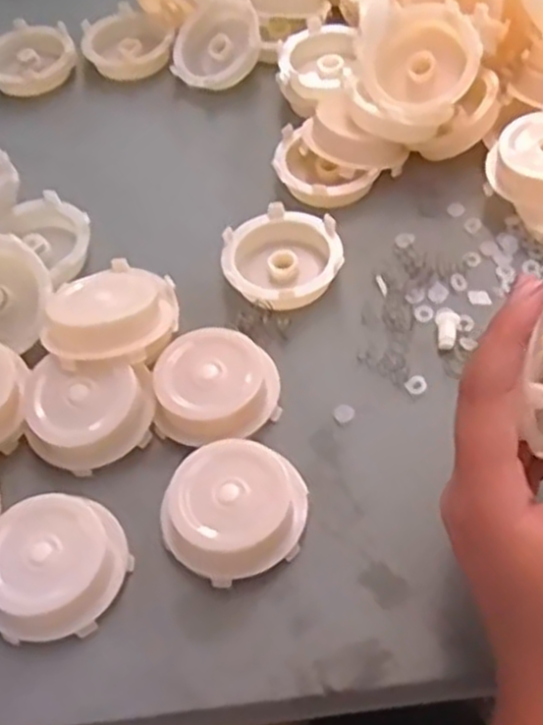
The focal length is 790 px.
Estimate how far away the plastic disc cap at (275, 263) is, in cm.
38.9
